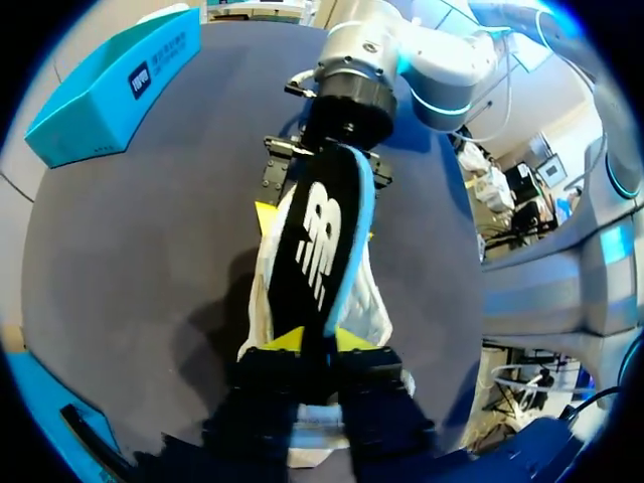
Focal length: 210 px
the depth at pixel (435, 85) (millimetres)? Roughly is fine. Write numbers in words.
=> one hundred eighty-two millimetres
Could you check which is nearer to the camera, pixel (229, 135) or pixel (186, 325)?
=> pixel (186, 325)
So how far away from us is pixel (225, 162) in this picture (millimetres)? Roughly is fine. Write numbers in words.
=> two hundred forty-two millimetres
